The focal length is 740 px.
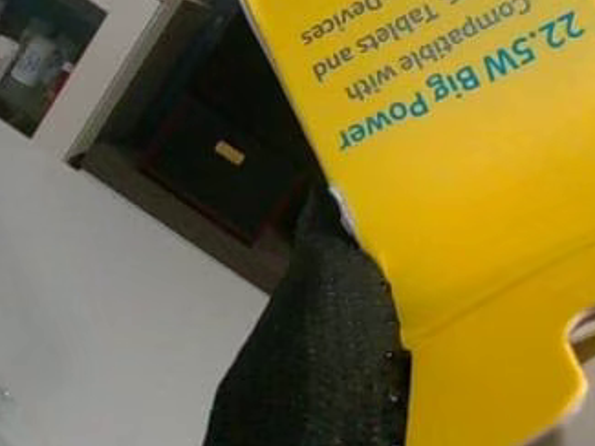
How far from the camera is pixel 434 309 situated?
0.078 metres

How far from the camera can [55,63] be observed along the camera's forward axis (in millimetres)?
1189

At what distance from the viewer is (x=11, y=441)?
16.14 inches

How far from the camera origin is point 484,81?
0.271 feet

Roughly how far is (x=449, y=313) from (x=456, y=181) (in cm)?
1.5

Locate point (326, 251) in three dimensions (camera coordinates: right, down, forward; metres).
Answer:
(0.003, 0.003, 0.084)

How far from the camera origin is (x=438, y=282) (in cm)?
7.9

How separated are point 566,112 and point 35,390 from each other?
43.1cm

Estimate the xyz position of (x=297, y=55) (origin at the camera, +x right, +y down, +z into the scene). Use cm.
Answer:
(0.0, -2.1, 9.2)

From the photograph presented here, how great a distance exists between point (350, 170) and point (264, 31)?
0.023 metres

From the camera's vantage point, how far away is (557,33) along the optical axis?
3.17 inches

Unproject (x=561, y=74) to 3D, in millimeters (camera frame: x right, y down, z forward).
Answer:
(30, -17, 80)

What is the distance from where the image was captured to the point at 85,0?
3.722 feet

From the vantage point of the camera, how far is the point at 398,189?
84 millimetres

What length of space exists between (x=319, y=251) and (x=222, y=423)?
25 millimetres

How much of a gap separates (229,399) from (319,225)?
0.094 feet

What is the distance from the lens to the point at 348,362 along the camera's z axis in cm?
6.6
